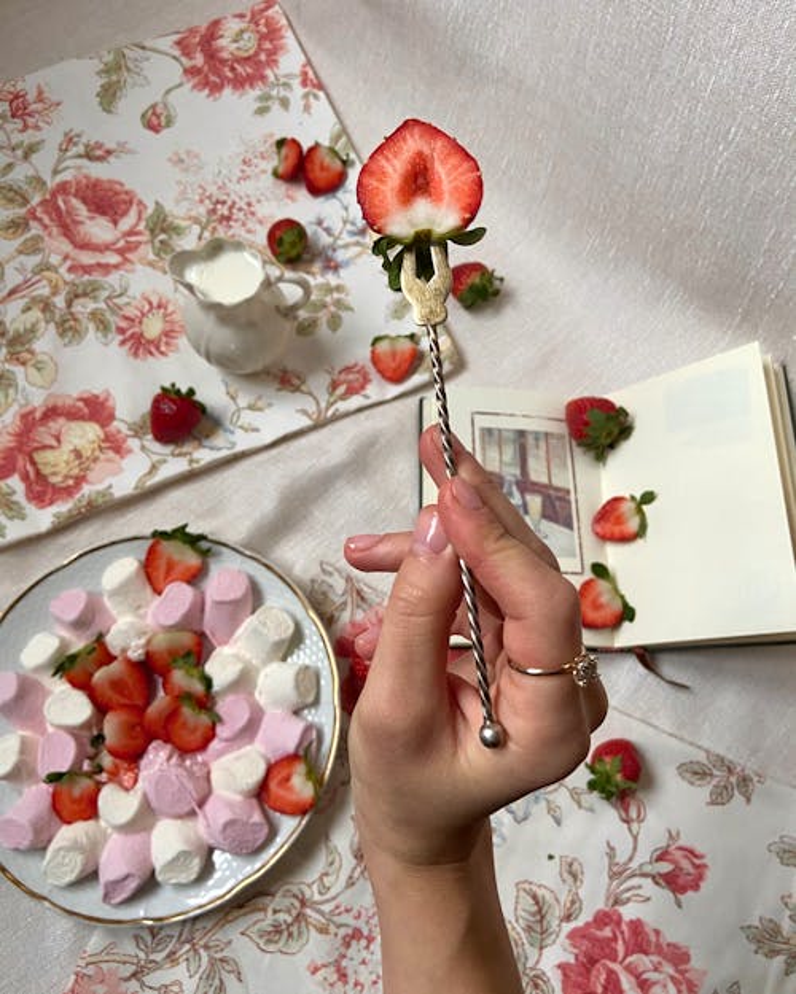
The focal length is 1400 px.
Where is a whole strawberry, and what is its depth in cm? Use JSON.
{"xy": [597, 425], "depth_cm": 62.0}
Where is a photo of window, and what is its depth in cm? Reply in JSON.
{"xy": [534, 476], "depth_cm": 62.1}
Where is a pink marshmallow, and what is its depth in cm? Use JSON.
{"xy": [172, 780], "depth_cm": 55.0}
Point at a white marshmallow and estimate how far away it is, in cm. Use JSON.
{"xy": [177, 850], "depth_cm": 53.9}
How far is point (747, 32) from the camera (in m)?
0.55
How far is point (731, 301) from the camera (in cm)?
61.5
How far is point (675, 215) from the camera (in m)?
0.61
